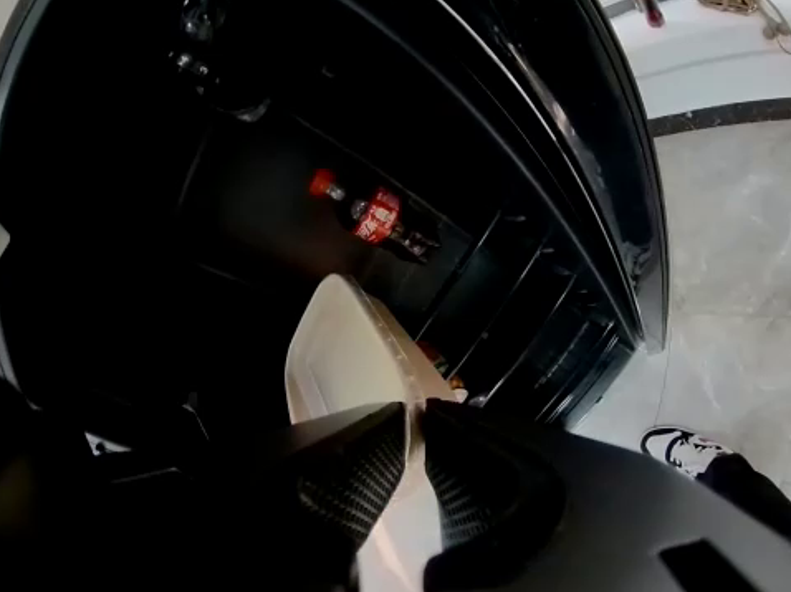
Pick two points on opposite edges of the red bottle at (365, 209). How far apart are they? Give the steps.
Actual size ≈ 16.1 cm
Edge pixels: (312, 183), (438, 246)
Size in the image = √((438 - 312)² + (246 - 183)²) = 141 px
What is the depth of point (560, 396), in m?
0.628
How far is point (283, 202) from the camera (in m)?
0.401
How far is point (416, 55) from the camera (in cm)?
10.0
